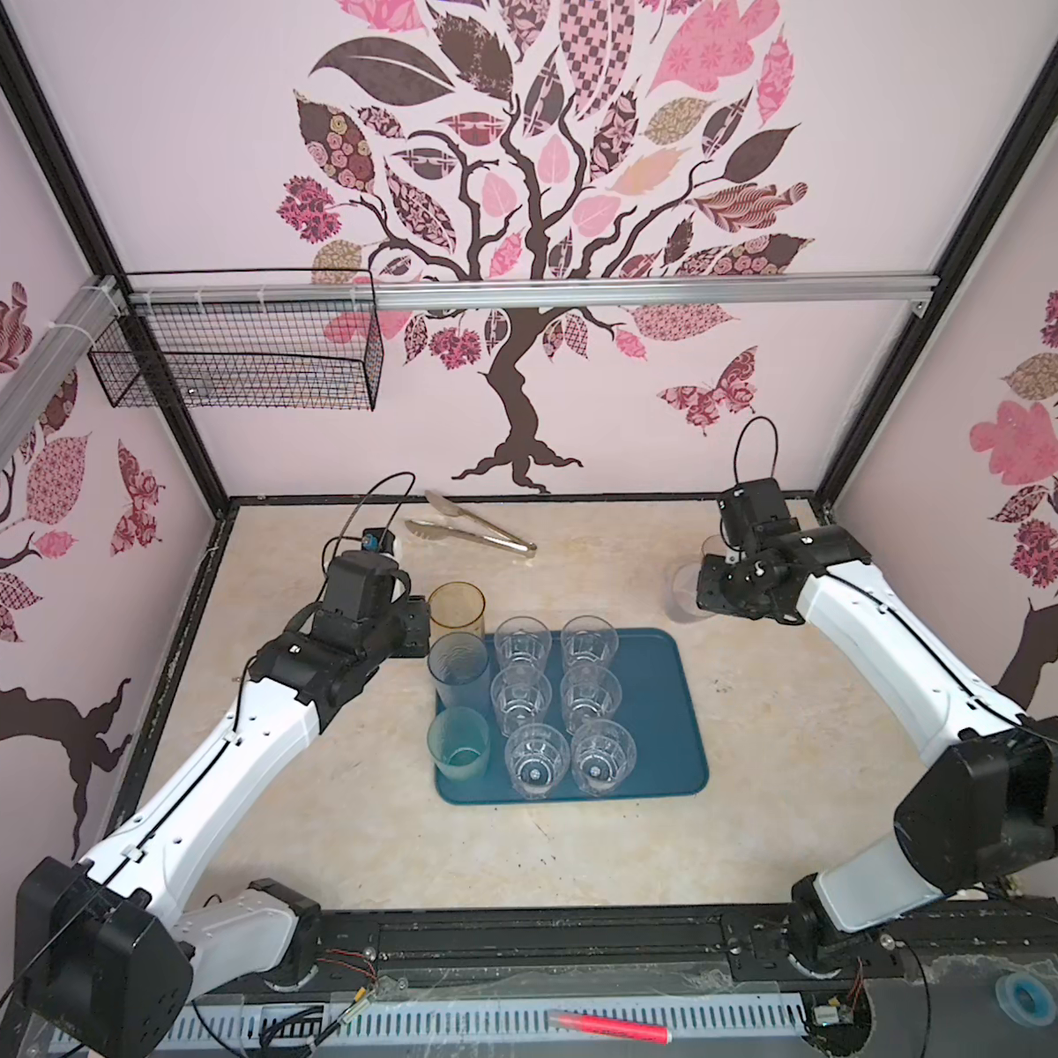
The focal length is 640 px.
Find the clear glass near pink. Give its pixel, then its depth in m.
(521, 642), 1.011 m
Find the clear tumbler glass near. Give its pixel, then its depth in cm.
(586, 692), 94.5 cm
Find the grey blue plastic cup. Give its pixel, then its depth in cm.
(458, 663), 92.1 cm
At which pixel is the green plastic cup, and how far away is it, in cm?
(458, 737), 86.8 cm
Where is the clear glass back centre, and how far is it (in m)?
(603, 754), 0.898 m
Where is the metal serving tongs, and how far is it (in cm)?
(437, 500), 118.9 cm
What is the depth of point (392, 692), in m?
0.979
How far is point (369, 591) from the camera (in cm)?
59.8
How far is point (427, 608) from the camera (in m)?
0.721
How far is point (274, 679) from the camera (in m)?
0.533
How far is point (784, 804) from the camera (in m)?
0.868
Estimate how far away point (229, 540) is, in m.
1.176
